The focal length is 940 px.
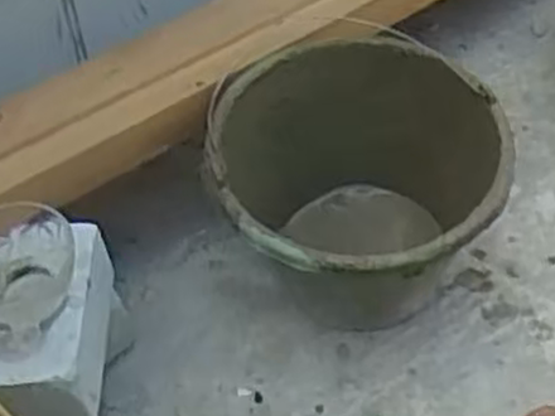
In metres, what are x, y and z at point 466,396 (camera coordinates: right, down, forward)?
(0.160, 0.159, 0.795)

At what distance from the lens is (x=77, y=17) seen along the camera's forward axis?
1044mm

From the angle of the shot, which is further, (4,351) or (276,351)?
(276,351)

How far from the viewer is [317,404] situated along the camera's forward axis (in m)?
0.81

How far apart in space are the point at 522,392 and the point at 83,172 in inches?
16.14

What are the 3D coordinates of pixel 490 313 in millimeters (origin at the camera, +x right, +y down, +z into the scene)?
(195, 97, 859)

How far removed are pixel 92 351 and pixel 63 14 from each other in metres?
0.45

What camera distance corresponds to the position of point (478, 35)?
1.07 m

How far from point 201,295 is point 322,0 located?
0.30 m

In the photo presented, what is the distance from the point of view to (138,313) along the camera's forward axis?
900 millimetres

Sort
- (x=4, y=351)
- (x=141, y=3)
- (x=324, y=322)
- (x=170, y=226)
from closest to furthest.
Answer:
1. (x=4, y=351)
2. (x=324, y=322)
3. (x=170, y=226)
4. (x=141, y=3)

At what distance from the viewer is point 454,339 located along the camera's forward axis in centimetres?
84.2

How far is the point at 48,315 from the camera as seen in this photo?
0.71 m

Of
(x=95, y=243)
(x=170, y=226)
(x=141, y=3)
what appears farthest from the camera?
(x=141, y=3)

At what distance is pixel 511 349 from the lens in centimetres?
83.1

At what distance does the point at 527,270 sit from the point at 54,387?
0.45 meters

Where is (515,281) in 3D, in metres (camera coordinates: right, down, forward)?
(0.225, 0.070, 0.883)

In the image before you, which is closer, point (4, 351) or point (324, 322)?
point (4, 351)

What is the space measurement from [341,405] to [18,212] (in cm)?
30.8

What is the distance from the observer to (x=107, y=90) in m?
0.83

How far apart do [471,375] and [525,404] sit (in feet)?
0.17

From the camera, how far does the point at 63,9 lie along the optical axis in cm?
102.8
